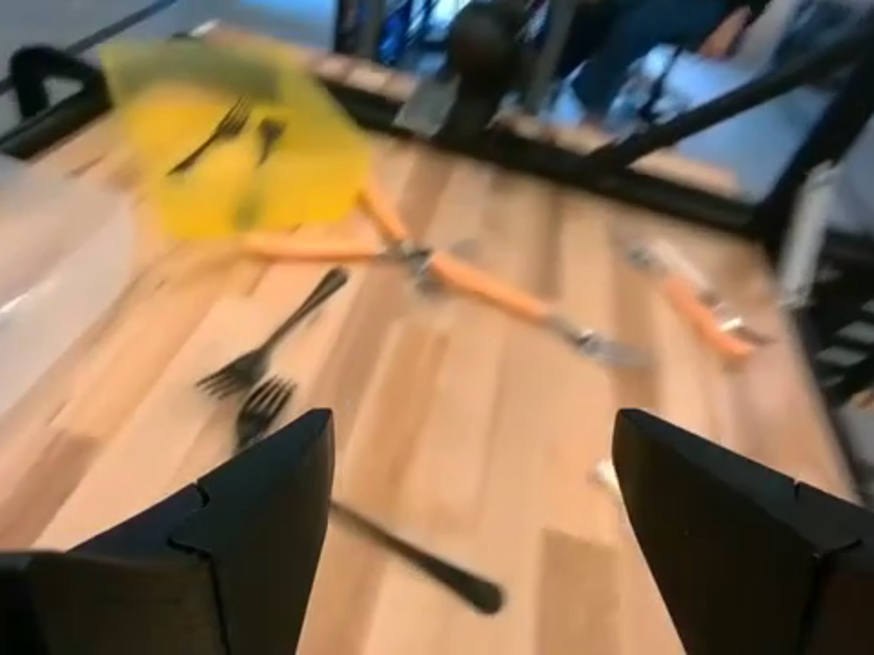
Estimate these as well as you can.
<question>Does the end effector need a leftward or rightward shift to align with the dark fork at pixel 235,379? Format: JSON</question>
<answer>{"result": "left"}</answer>
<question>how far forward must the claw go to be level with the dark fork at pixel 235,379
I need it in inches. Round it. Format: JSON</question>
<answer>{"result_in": 10}</answer>
